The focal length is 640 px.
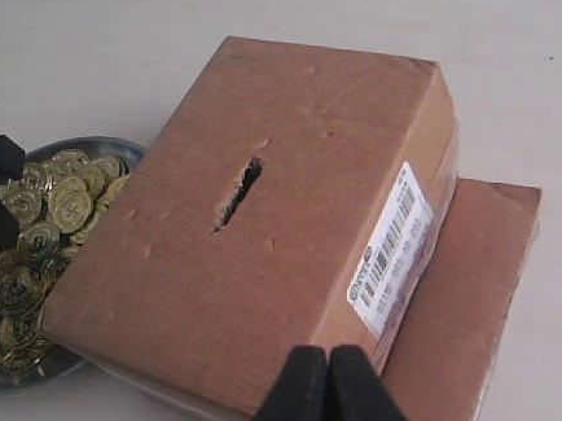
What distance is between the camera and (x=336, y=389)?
0.097 m

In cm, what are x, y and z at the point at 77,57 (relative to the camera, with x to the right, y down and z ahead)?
(-18.5, -13.9, 60.1)

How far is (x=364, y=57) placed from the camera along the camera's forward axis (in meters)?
0.334

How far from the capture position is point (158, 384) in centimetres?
27.1

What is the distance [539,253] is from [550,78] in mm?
136

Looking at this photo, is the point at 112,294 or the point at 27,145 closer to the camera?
the point at 112,294

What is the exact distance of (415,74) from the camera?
31.7 cm

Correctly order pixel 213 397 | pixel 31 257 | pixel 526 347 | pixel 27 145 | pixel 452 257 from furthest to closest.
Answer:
pixel 27 145, pixel 31 257, pixel 452 257, pixel 526 347, pixel 213 397

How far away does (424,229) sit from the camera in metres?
0.326

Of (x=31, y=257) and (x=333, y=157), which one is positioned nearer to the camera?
(x=333, y=157)

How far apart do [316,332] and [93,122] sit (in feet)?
1.165

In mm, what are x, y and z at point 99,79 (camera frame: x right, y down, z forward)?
(-158, -114, 574)

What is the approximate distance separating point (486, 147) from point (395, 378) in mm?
165

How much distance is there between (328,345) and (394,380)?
9.5 centimetres

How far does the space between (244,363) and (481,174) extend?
0.713 feet

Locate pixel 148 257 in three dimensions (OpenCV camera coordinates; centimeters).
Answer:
(-6.2, 2.2, 30.3)

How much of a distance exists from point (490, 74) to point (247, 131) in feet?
0.677

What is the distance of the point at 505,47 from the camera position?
1.485ft

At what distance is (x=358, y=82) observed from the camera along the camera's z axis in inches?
12.80

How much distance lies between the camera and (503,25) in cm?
46.4

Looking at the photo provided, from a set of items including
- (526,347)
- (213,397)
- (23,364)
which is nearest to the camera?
(213,397)

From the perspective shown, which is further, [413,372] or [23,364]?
[23,364]

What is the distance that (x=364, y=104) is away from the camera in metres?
0.315
